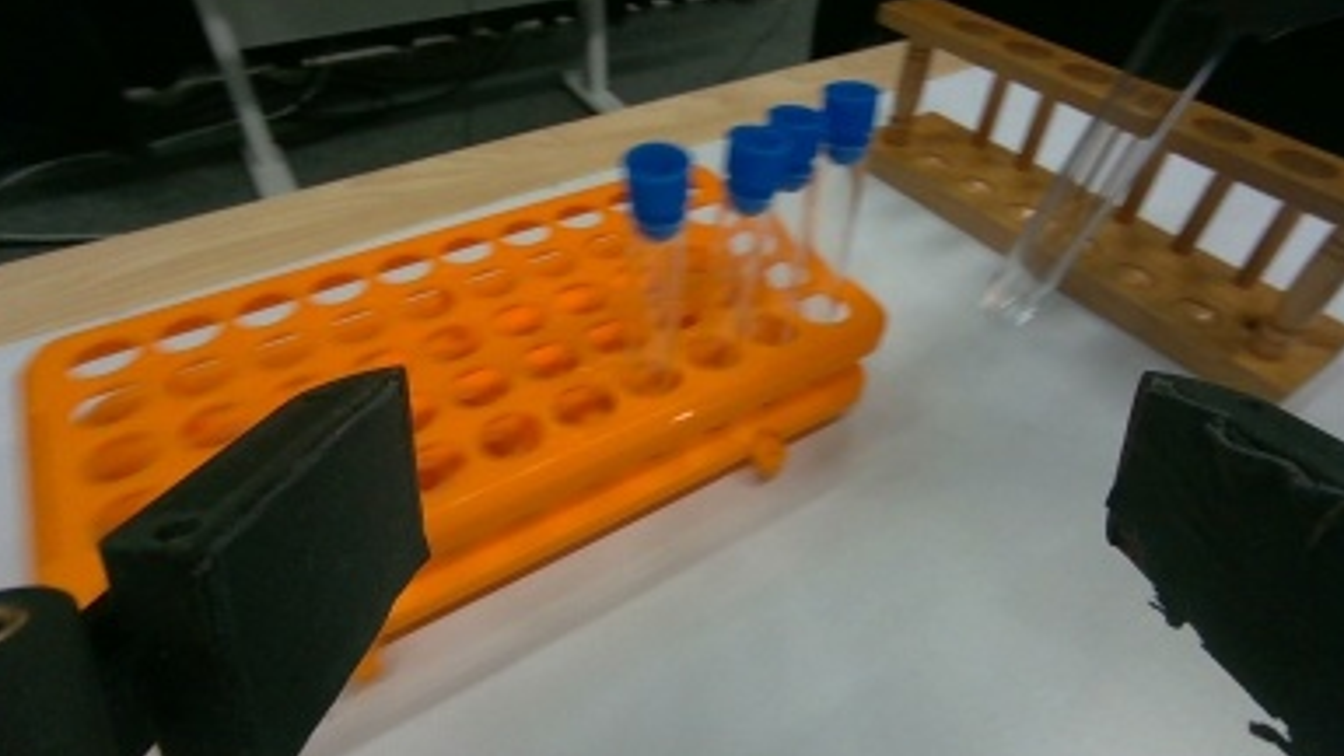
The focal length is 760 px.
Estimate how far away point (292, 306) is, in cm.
25.3
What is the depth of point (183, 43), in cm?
173.8
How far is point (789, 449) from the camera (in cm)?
27.4
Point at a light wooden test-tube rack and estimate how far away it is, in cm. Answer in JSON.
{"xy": [1251, 334], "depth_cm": 31.1}
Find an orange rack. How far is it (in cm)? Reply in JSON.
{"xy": [488, 302], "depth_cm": 25.0}
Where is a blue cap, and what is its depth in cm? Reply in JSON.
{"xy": [652, 162], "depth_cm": 17.5}
